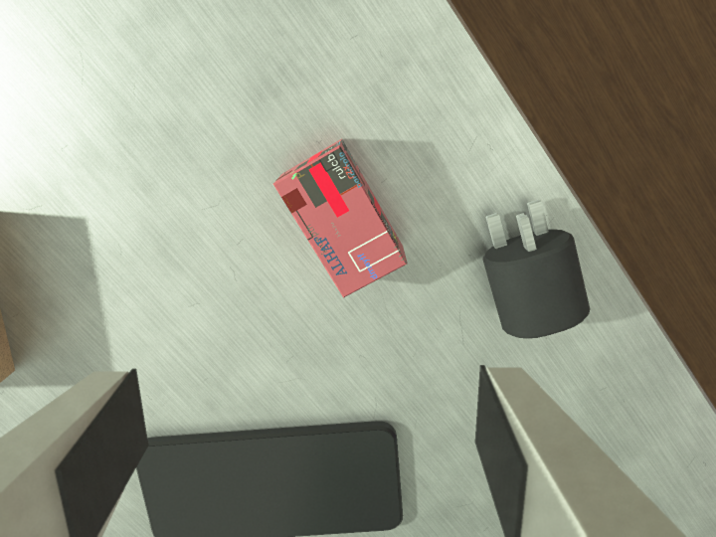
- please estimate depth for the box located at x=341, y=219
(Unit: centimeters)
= 26.8
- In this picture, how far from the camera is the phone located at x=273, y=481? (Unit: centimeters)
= 34.5
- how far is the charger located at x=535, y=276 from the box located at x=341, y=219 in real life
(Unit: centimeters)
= 9.7
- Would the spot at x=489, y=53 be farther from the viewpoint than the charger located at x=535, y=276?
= Yep.
